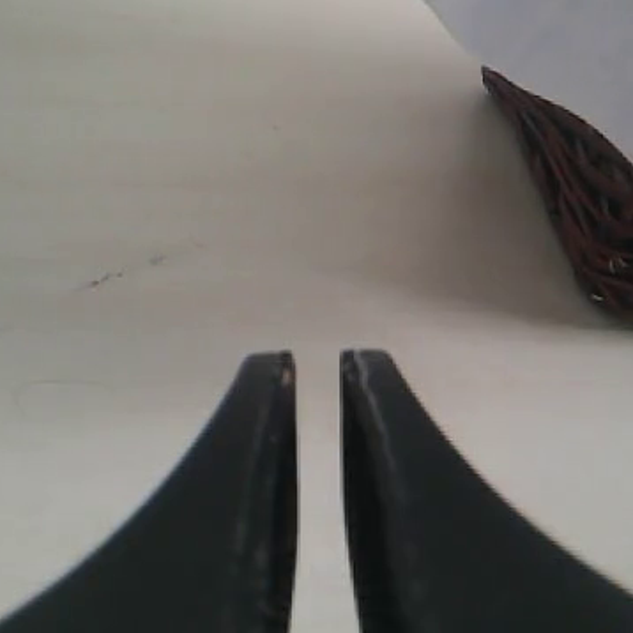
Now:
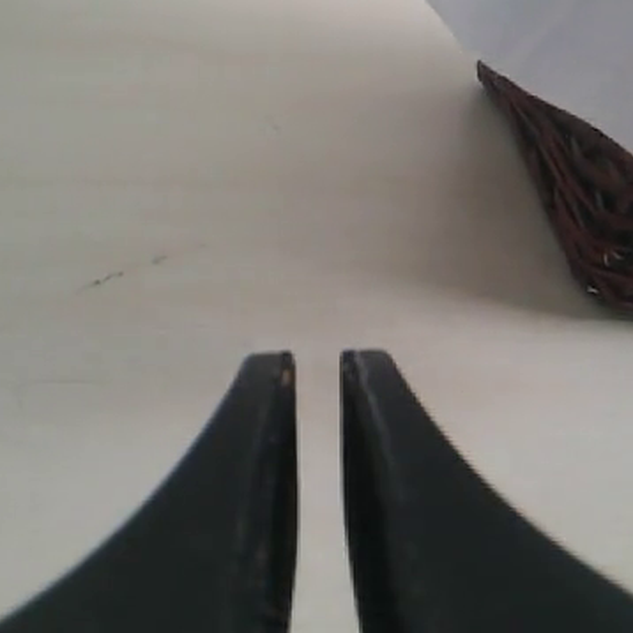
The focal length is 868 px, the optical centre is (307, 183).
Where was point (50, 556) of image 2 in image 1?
[48, 559]
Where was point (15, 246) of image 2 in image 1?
[16, 247]
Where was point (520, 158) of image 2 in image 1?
[525, 164]
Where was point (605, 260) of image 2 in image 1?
[610, 267]
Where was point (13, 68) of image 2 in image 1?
[17, 68]
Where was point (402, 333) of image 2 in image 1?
[402, 334]
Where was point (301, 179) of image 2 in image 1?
[304, 183]
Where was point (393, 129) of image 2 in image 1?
[397, 134]
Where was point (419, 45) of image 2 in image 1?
[424, 50]
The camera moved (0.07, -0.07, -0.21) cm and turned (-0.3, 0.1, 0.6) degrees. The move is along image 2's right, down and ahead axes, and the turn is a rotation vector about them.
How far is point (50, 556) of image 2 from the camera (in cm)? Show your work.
In image 1: (48, 559)
Lens distortion: small
With the camera's turn undone = (48, 559) rotated by (0.3, -0.1, -0.6) degrees = (51, 556)
Shift in x = 51 − 50 = 1 px, too small to triangulate
Depth ≈ 26.1 cm
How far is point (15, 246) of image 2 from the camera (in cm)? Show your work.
In image 1: (16, 247)
Lens distortion: small
With the camera's turn undone = (16, 247) rotated by (0.3, -0.1, -0.6) degrees = (15, 246)
Shift in x = 15 − 15 = 0 px, too small to triangulate
Depth ≈ 37.7 cm
